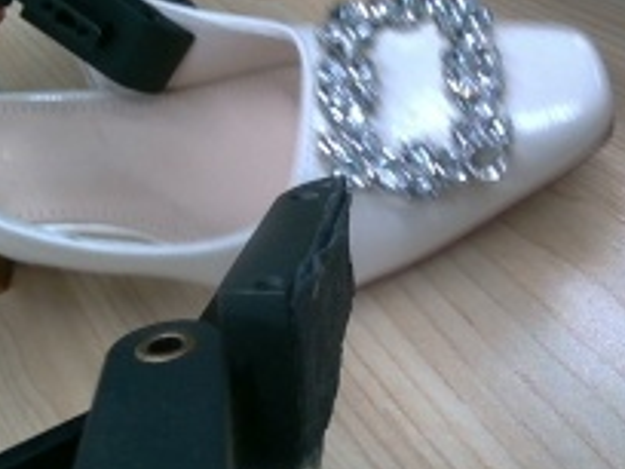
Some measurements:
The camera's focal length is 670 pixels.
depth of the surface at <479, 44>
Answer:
about 15.5 cm
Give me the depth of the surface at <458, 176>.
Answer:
about 14.5 cm
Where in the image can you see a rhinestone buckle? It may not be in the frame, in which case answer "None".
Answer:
<415, 93>
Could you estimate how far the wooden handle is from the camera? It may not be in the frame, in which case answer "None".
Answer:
None
